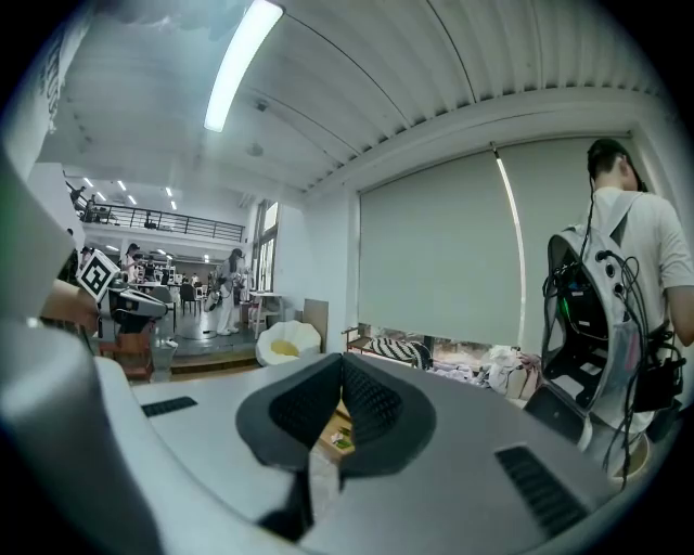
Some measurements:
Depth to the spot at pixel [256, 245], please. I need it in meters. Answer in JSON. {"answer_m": 5.77}
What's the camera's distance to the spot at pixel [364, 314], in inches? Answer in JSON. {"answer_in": 80}
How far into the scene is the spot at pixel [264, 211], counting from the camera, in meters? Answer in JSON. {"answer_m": 5.59}
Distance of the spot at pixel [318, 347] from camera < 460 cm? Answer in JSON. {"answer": true}
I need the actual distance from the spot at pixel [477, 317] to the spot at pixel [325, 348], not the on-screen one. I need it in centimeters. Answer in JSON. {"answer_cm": 190}
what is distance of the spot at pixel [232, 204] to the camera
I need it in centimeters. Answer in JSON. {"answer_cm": 565}
